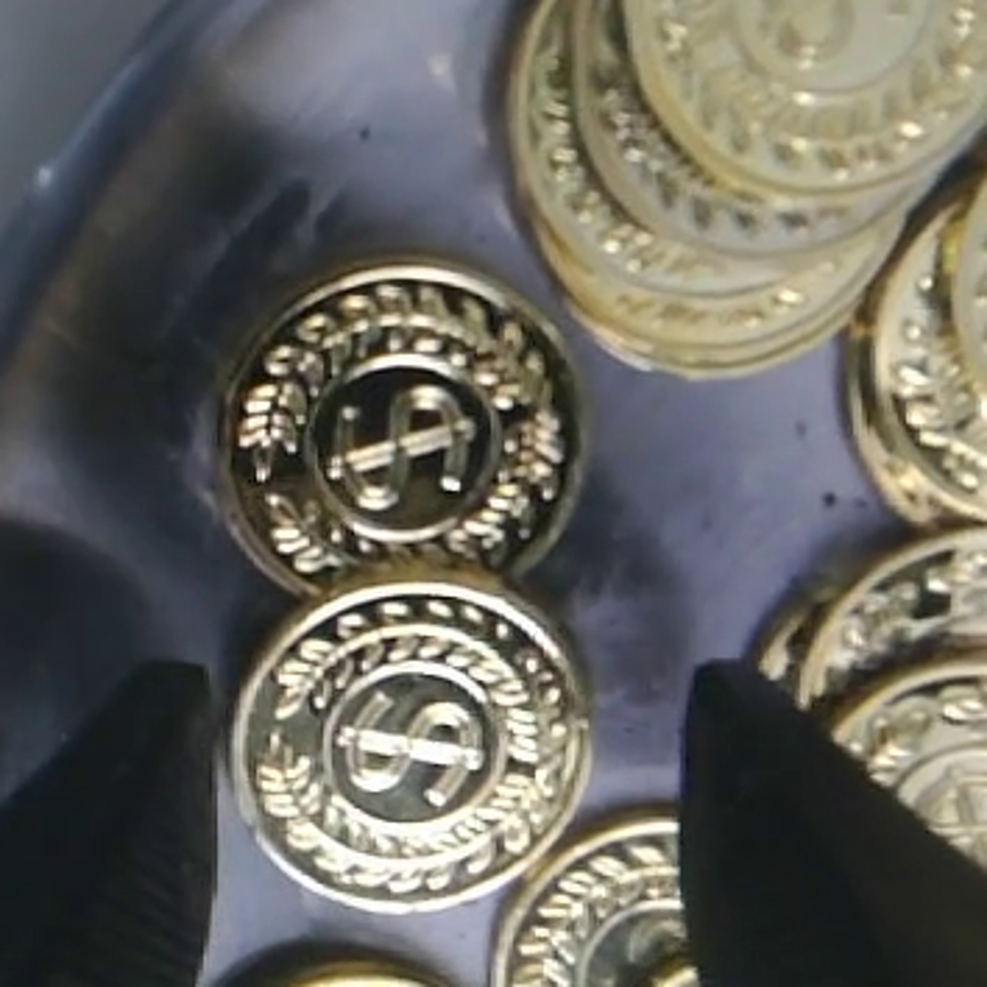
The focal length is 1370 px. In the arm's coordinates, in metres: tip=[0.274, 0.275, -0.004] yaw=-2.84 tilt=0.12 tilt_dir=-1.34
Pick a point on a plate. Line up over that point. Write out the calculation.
Plate: pixel (115, 408)
Going straight down, the gripper lands at: (456, 724)
Gap right in the image ≈ -0.031 m
Gap up in the image ≈ 0.029 m
Image right, in the arm's axes = (cos(yaw), sin(yaw)) = (cos(-2.84), sin(-2.84)) = (-0.955, -0.297)
Image up, in the arm's axes = (-sin(yaw), cos(yaw)) = (0.297, -0.955)
Move = gap right * image right + gap up * image up = -0.031 * (-0.955, -0.297) + 0.029 * (0.297, -0.955) = (0.038, -0.018) m
New position = tip + move = (0.274, 0.275) + (0.038, -0.018) = (0.312, 0.257) m
Distance to move = sqrt(0.038^2 + (-0.018)^2) = 0.042 m
Lined up already (within 0.02 m)? 0.042 >= 0.02, so no
